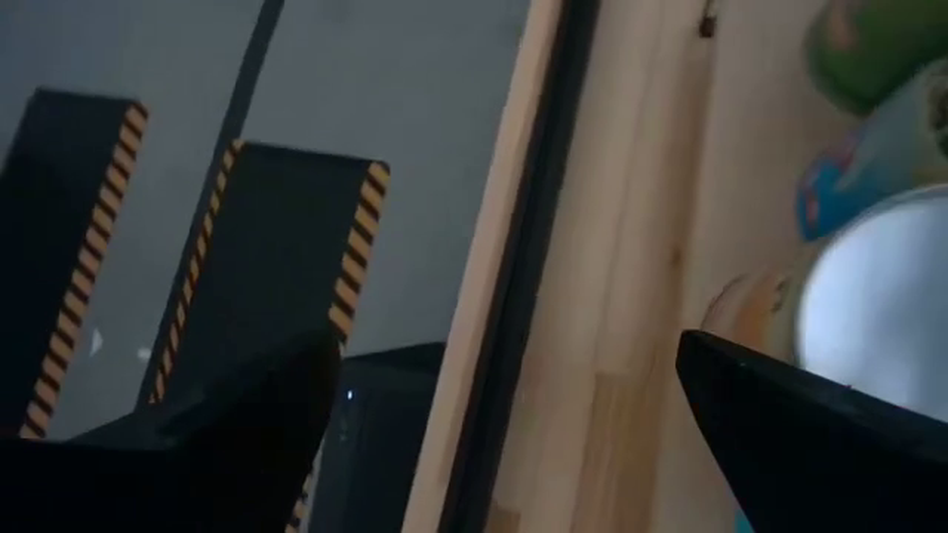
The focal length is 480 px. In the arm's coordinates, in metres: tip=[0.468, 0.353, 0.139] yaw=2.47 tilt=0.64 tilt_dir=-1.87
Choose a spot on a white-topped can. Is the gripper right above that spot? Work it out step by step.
White-topped can: at (874, 282)
Where the gripper would land: (570, 371)
Gap right in the image ~ 0.073 m
Gap up in the image ~ 0.014 m
Image right, in the arm's axes = (cos(yaw), sin(yaw)) = (cos(2.47), sin(2.47)) = (-0.783, 0.622)
Image up, in the arm's axes = (-sin(yaw), cos(yaw)) = (-0.622, -0.783)
Move = gap right * image right + gap up * image up = 0.073 * (-0.783, 0.622) + 0.014 * (-0.622, -0.783) = (-0.066, 0.034) m
Goal = tip + move = (0.468, 0.353) + (-0.066, 0.034) = (0.402, 0.387) m
Distance to move = sqrt((-0.066)**2 + 0.034**2) = 0.074 m
Lined up (within 0.02 m)? 0.074 >= 0.02, so no
